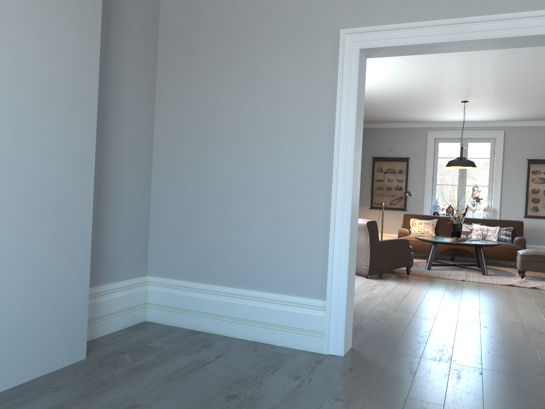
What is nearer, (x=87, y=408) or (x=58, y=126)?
(x=87, y=408)

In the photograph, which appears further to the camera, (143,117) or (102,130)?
(143,117)

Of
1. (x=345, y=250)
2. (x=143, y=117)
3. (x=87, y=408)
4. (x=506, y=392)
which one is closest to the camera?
(x=87, y=408)

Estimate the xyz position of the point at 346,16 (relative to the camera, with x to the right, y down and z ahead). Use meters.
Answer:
(0.50, -1.25, 3.21)

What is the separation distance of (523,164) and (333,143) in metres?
7.44

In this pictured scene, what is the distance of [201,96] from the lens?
3656 mm

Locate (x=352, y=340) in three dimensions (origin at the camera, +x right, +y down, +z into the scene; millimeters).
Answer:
(604, 1045, 3561)

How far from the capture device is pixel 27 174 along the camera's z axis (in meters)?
2.46

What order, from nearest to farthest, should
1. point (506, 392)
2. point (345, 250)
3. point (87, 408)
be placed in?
point (87, 408) < point (506, 392) < point (345, 250)

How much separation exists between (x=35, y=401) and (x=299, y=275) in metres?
1.75

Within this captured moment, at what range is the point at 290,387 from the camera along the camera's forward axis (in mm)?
2611

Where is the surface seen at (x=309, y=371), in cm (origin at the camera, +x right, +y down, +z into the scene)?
(23, 103, 287)

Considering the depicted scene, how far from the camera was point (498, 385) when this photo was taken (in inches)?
110

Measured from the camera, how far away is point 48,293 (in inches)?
103

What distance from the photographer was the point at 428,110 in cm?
855

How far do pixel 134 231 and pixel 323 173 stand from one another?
1550 mm

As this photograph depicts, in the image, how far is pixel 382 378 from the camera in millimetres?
2821

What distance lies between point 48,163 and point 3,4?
806mm

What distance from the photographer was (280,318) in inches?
131

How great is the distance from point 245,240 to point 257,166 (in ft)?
1.81

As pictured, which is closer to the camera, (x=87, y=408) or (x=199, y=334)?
(x=87, y=408)

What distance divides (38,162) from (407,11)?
241 centimetres

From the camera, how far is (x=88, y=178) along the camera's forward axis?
2.85 m
